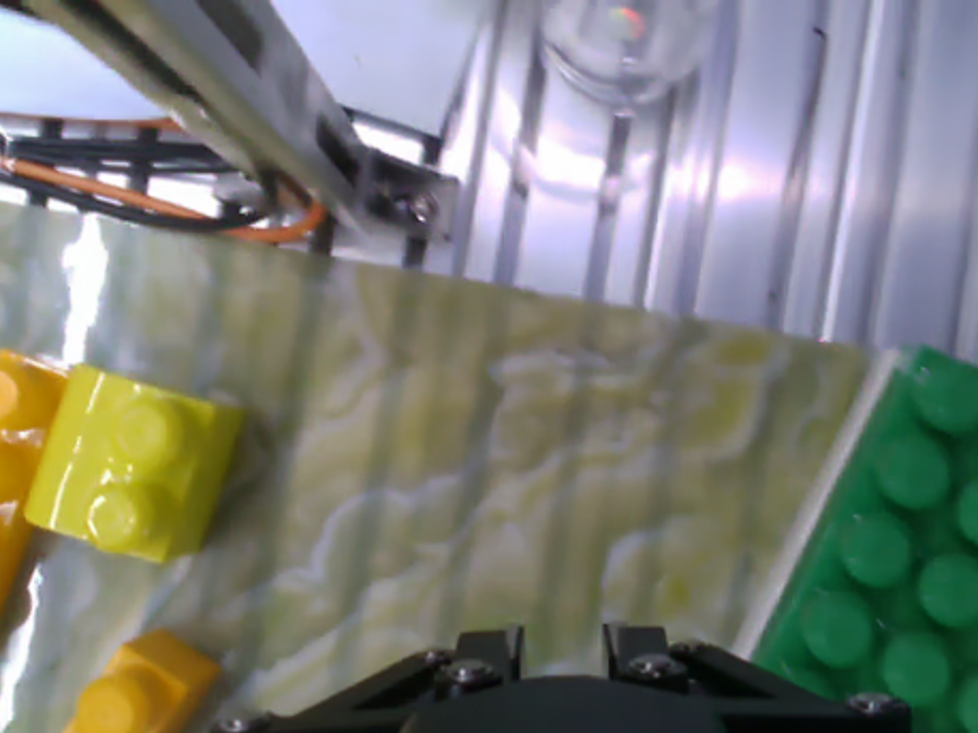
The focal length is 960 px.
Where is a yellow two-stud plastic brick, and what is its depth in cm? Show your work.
Pixel: (142, 439)
Edge pixels: (108, 551), (156, 389)
Apparent size = √((156 - 108)² + (551 - 389)²) = 169 px
Actual size ≈ 6.0 cm
Depth = focal length · actual size / apparent size = 960 · 6.0 / 169 = 34.1 cm
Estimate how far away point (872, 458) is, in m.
0.365
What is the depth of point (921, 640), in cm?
34.9
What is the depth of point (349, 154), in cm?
35.9
